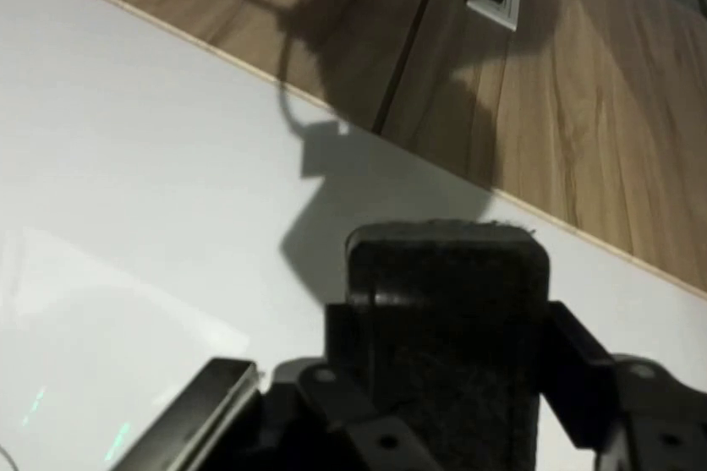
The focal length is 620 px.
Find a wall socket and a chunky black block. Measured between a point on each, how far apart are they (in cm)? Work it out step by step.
Wall socket: pixel (502, 17), depth ≈ 90.2 cm
Chunky black block: pixel (454, 344), depth ≈ 15.6 cm
Difference across the image ≈ 44.6 cm
Depth difference = 90.2 - 15.6 = 74.6 cm
Straight-line distance = √(difference across the image² + depth difference²) = √(44.6² + 74.6²) = 86.9 cm
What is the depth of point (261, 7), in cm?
68.1
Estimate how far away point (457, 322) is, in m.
0.16
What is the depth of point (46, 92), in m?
0.50
